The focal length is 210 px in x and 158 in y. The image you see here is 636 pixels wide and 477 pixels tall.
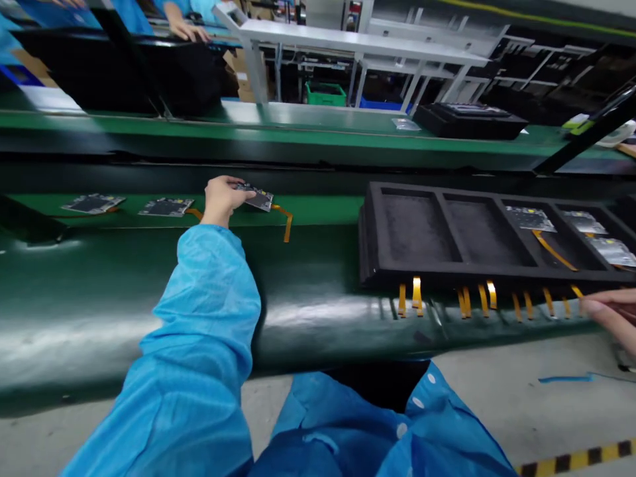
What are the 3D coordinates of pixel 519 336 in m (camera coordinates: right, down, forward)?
(0.378, 0.243, 0.348)

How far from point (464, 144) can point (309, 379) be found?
3.727 feet

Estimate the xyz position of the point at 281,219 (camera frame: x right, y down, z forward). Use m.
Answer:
(-0.083, -0.061, 0.500)

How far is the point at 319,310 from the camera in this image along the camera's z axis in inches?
14.45

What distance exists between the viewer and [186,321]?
0.27m

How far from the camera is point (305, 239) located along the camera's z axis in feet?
1.48

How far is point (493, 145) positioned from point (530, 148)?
247 mm

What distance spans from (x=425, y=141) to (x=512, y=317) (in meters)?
0.83

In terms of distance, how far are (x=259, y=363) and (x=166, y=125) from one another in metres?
1.05

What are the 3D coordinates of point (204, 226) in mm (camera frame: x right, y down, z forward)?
(-175, -25, 343)

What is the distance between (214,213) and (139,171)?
411 millimetres

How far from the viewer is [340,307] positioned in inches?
14.57

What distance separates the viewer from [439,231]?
320 mm

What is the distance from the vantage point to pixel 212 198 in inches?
15.29

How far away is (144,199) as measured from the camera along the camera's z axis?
21.14 inches

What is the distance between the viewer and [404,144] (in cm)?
73.9

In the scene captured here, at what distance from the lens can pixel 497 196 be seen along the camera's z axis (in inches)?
13.65
